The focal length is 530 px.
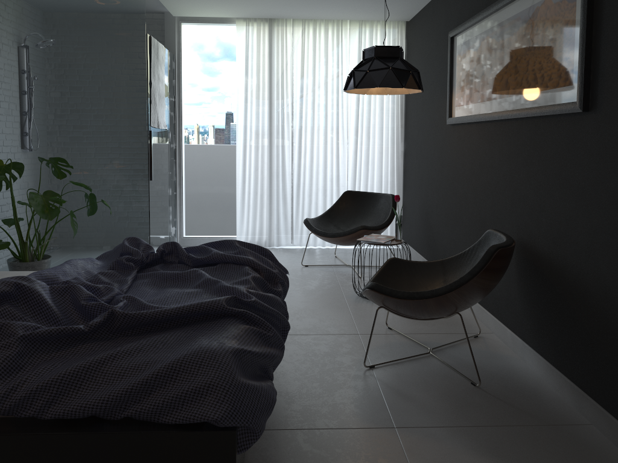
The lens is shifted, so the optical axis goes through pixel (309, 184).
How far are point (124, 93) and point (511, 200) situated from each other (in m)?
3.27

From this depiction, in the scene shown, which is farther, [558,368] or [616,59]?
[558,368]

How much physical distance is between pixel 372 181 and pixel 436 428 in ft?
12.6

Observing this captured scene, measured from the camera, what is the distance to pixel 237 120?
578cm

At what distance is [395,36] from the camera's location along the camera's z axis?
575 centimetres

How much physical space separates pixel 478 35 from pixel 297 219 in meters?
2.95

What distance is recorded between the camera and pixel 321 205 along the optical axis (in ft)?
19.5

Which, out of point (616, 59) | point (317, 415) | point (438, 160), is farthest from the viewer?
point (438, 160)

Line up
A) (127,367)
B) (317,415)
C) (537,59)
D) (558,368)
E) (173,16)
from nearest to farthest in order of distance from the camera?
(127,367), (317,415), (558,368), (537,59), (173,16)

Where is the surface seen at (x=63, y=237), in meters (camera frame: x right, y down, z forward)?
(-2.16, 0.47, 4.68)

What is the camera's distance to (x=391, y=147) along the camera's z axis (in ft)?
19.3

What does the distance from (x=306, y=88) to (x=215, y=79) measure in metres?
1.02

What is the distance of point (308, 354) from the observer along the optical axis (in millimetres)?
2985

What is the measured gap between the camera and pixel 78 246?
15.4ft

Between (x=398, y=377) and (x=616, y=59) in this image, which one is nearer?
(x=616, y=59)

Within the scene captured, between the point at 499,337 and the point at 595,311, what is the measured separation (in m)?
1.06

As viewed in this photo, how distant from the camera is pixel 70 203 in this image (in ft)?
15.3

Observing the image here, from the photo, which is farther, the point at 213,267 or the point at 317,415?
the point at 213,267

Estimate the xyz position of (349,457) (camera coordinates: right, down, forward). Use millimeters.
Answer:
(152, 1039, 2020)

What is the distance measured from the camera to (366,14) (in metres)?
5.41

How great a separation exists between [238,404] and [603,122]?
1823 mm

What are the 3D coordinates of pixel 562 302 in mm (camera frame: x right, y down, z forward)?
(1210, 569, 2547)

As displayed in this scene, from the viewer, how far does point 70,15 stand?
14.9ft
